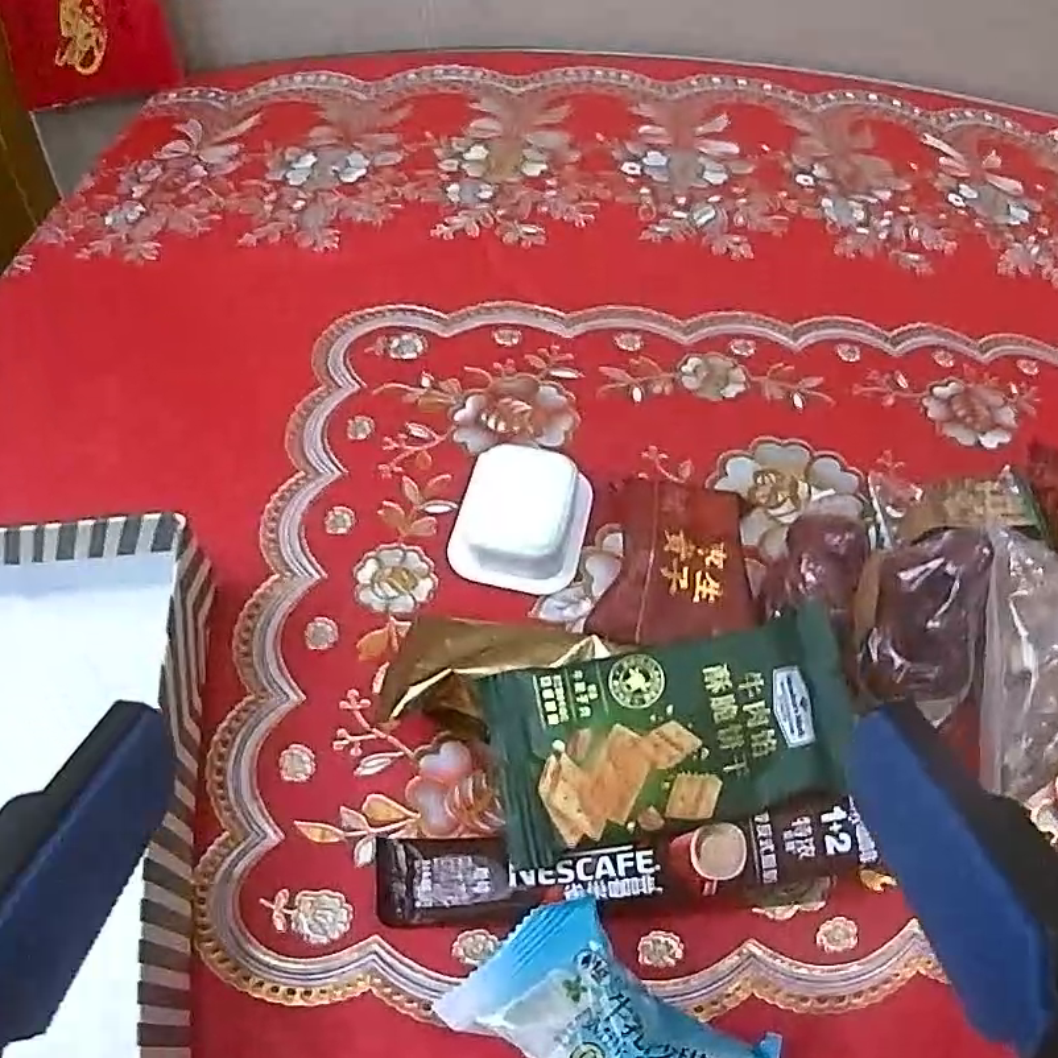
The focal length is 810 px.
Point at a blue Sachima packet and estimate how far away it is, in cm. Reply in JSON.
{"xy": [618, 1030], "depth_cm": 15.3}
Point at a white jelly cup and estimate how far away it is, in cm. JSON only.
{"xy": [519, 519], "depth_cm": 26.0}
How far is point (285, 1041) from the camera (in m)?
0.173
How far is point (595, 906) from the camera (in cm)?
18.2
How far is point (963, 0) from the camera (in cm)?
47.4
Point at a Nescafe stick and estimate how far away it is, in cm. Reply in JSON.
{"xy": [624, 871], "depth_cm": 18.8}
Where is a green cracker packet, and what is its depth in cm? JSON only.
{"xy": [652, 738], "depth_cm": 19.5}
